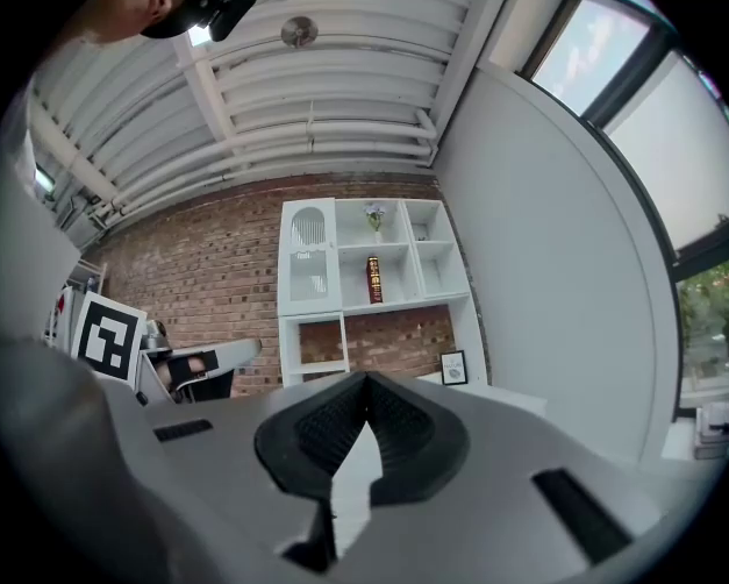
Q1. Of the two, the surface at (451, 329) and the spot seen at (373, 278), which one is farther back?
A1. the surface at (451, 329)

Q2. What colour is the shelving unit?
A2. White

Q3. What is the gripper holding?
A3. Nothing that can be seen

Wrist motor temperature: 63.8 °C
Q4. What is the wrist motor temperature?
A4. The wrist motor temperature is 63.8 °C.

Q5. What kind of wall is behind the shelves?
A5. A brick wall

